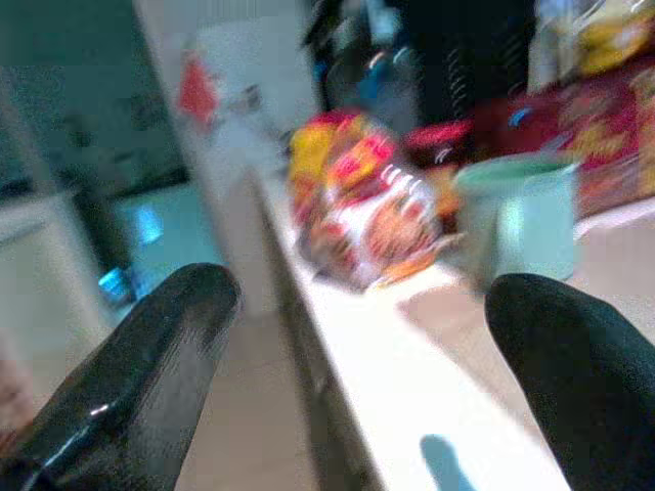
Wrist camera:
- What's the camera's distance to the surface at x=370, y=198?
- 342 mm
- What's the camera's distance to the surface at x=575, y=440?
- 72 mm
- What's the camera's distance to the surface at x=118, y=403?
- 56 mm
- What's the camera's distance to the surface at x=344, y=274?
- 354 mm
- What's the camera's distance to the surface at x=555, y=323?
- 78 mm
